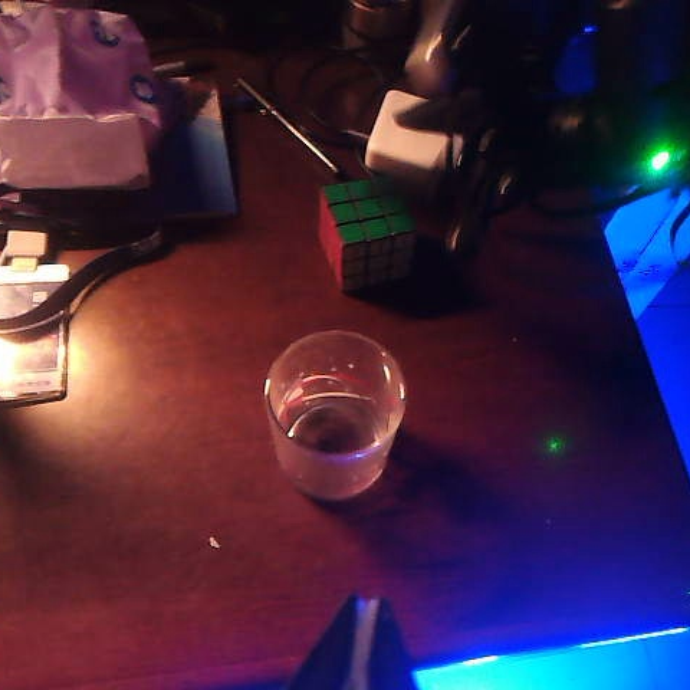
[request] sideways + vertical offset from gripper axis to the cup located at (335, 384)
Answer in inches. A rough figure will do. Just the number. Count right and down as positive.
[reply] [-2, 6]
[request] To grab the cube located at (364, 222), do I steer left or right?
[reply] left
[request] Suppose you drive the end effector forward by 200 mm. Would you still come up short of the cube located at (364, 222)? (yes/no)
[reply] yes
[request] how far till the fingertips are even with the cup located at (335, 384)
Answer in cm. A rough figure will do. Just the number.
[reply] 31
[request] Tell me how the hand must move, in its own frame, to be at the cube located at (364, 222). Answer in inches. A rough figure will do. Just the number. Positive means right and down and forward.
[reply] [-2, 3, 16]
